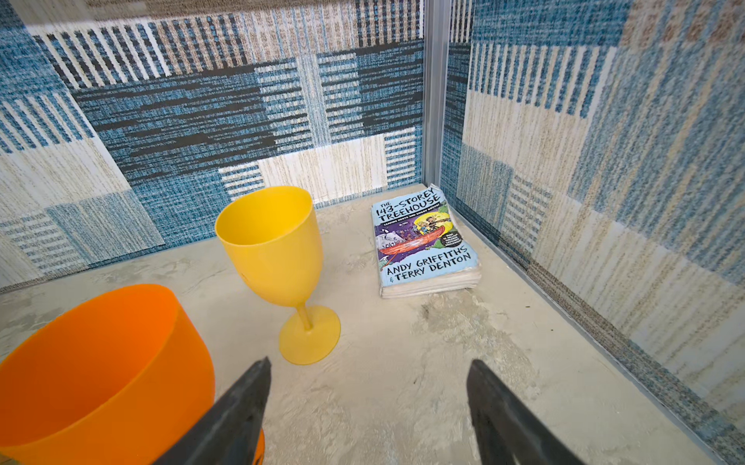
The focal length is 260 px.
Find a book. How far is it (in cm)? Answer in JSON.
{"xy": [428, 262], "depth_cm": 35.2}
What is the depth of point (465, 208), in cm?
52.8
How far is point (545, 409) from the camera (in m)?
0.236
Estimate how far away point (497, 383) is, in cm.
8.1
